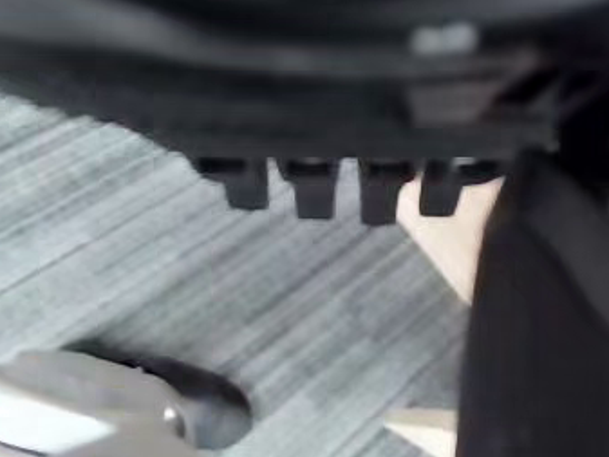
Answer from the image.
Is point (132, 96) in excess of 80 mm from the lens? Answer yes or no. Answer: no
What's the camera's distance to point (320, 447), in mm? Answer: 542 mm
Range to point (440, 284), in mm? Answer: 616 mm
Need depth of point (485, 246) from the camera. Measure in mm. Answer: 71 mm
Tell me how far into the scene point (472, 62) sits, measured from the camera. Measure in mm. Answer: 52 mm
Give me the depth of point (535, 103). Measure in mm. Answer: 58 mm
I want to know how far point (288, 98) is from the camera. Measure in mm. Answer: 60 mm
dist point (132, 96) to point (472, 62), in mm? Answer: 37 mm
